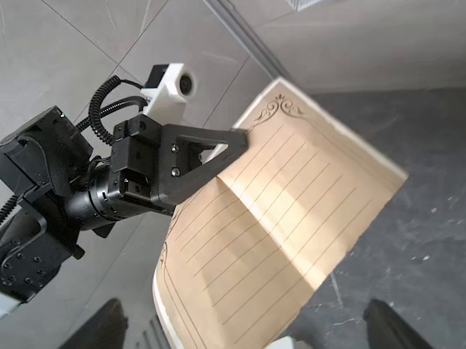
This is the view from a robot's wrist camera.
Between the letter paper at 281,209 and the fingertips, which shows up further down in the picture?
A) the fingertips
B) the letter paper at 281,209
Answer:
A) the fingertips
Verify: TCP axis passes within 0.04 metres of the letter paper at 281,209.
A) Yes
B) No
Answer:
B) No
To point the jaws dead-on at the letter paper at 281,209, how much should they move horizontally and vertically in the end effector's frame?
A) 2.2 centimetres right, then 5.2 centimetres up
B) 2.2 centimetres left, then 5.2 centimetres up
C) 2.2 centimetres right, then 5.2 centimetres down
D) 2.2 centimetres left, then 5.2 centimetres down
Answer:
C) 2.2 centimetres right, then 5.2 centimetres down
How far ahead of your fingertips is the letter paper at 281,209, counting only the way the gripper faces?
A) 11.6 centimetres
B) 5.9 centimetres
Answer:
A) 11.6 centimetres
